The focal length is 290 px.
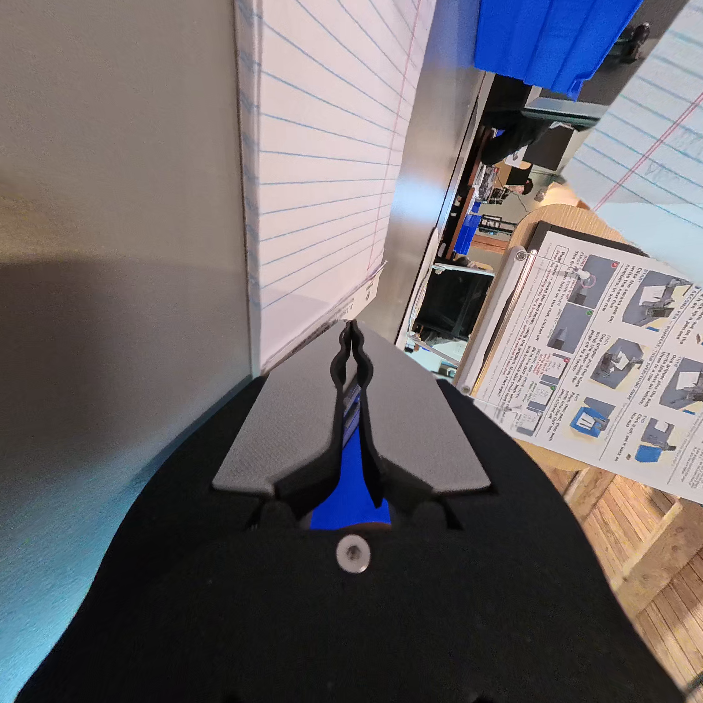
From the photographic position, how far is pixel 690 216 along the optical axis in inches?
4.66

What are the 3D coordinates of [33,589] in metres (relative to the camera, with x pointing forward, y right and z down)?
(0.055, -0.060, 0.045)

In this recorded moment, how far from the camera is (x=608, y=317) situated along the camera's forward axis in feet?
1.280

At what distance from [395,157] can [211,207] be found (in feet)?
0.445

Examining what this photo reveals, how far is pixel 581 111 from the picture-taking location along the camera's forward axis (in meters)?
0.632

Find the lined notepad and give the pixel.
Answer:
[323,152]

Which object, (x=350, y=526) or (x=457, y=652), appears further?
(x=350, y=526)

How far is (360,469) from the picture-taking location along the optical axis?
31.0 centimetres

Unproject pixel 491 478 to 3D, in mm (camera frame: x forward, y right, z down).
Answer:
(66, 31, 28)

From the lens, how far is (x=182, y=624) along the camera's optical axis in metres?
0.042

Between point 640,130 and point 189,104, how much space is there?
0.167 meters

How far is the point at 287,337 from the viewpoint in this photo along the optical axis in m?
0.113

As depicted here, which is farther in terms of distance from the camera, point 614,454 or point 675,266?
point 614,454

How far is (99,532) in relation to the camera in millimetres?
65

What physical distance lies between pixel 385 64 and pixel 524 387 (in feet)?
1.386

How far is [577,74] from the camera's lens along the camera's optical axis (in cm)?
25.4

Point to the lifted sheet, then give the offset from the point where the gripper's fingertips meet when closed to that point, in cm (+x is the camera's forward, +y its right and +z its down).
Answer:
(654, 133), offset (-3.6, 12.1, -7.2)

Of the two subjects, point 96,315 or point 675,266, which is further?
point 675,266

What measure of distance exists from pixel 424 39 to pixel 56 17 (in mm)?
166
